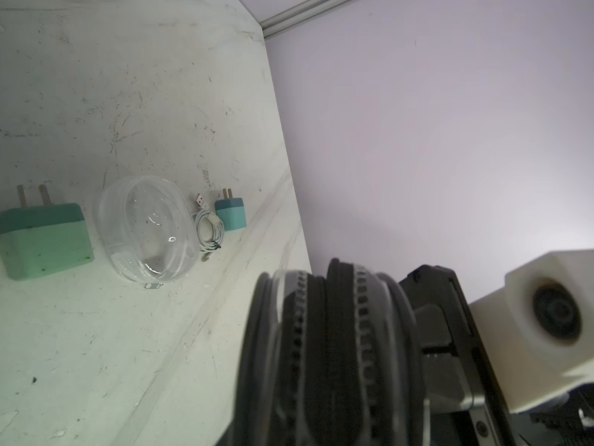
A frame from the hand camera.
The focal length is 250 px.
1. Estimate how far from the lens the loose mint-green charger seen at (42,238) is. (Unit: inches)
It's roughly 7.0 in from the lens.
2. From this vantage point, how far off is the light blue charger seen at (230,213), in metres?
The camera is 0.387 m from the light blue charger seen at (230,213).
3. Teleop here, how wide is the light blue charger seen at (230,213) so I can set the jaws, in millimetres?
41 mm or so.
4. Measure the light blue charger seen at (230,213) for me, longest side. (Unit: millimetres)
My estimate is 65 mm.
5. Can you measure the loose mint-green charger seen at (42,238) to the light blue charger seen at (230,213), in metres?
My estimate is 0.218 m.
